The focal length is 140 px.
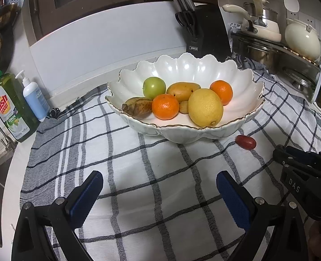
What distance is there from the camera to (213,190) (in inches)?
5.69

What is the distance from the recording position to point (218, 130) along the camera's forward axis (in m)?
0.138

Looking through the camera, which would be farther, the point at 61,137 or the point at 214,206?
the point at 61,137

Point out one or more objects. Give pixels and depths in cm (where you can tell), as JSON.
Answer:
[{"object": "red grape", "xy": [245, 141], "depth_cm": 17.3}, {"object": "checked cloth", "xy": [138, 182], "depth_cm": 16.8}, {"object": "green apple", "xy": [154, 87], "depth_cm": 25.5}, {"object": "white scalloped bowl", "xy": [246, 118]}, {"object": "knife block", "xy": [205, 29], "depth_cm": 31.1}, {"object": "pump bottle", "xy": [34, 98]}]

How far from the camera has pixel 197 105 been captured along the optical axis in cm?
18.4

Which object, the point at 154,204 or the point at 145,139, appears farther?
the point at 145,139

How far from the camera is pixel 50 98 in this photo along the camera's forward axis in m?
0.348

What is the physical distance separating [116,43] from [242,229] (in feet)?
1.695

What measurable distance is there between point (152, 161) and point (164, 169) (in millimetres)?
21

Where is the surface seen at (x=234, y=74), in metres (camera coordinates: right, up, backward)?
(0.167, 0.126, -0.259)

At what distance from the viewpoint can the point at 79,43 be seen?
11.92 inches

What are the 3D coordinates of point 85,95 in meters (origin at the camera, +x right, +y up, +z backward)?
(-0.210, 0.099, -0.338)

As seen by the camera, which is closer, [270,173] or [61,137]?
[270,173]

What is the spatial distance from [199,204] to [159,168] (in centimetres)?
7.0

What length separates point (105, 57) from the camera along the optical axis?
373 mm

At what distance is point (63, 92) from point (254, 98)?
0.515m

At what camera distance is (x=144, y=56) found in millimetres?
419

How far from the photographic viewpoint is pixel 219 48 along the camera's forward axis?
0.371 metres
